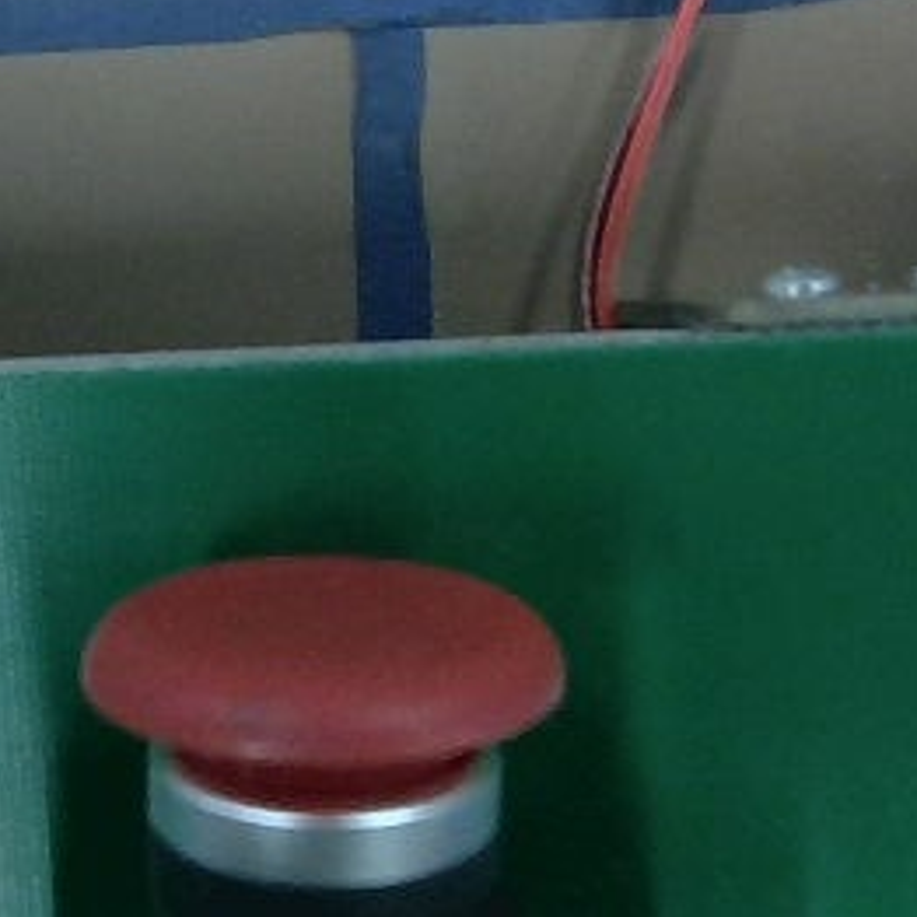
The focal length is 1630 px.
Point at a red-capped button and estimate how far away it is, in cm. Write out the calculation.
Location: (302, 680)
Opposite edges: (85, 684), (561, 684)
Apparent span = 561 - 85 = 476 px
Actual span ≈ 4.1 cm
Distance = focal length × actual span / apparent span = 1630 × 4.1 / 476 = 14.0 cm
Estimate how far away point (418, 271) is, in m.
0.22
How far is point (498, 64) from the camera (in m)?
0.22
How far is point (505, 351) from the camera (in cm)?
15.2
